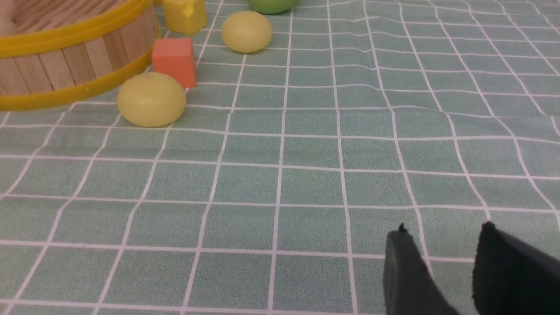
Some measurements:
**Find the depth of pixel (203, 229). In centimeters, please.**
about 26.7cm

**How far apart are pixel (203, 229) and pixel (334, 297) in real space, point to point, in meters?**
about 0.099m

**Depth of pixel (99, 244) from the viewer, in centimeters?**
about 26.0cm

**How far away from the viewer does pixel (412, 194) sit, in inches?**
about 10.6in

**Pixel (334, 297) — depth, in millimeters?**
about 222mm

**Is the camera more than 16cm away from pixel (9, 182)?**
yes

